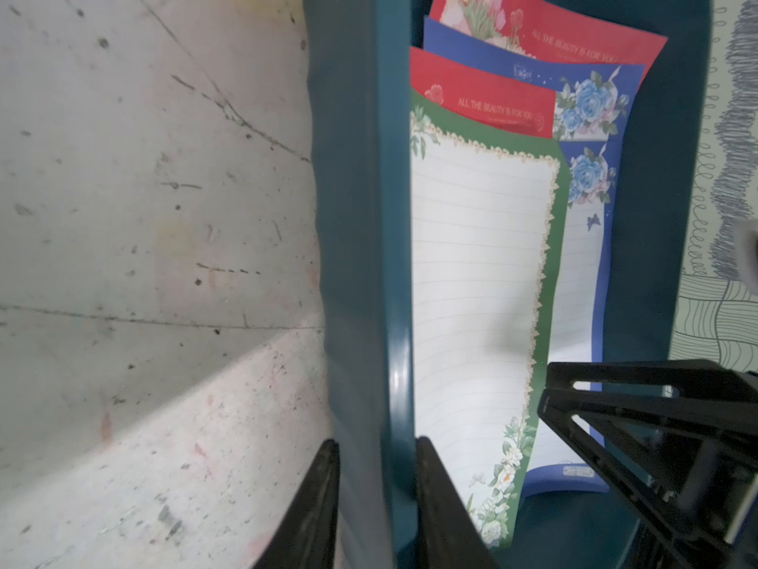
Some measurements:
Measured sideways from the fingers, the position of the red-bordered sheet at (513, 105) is 7.6 centimeters right.
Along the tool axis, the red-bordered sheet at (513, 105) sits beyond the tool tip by 13.6 centimeters.
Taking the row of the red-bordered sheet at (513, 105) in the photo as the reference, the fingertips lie below it.
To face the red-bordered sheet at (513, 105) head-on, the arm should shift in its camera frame up.
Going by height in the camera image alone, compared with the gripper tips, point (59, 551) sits lower.
